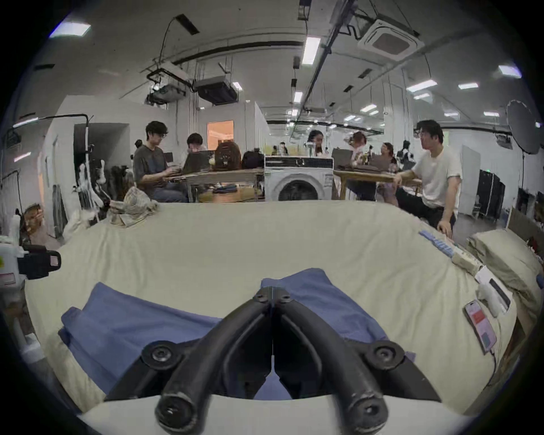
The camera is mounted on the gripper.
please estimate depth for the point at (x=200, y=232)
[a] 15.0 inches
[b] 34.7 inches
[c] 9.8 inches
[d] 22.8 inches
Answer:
d
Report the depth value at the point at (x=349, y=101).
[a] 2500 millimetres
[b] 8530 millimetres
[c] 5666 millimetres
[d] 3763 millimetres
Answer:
c
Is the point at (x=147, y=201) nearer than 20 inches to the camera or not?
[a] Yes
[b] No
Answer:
b
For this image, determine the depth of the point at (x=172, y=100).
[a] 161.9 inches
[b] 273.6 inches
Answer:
a
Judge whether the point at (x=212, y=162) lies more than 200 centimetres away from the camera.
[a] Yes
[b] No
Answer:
b
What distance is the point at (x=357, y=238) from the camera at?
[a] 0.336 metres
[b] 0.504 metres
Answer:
b
